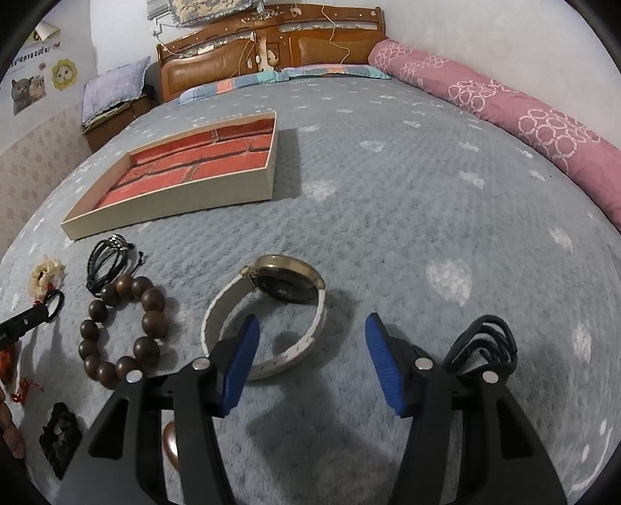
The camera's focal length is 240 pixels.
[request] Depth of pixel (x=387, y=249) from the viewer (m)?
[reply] 0.170m
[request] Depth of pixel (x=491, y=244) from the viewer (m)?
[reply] 0.163m
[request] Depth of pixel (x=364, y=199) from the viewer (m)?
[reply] 0.214m
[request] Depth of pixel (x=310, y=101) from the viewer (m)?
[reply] 0.571m
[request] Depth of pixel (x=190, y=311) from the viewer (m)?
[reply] 0.146m
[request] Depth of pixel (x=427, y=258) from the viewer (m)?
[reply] 0.160m
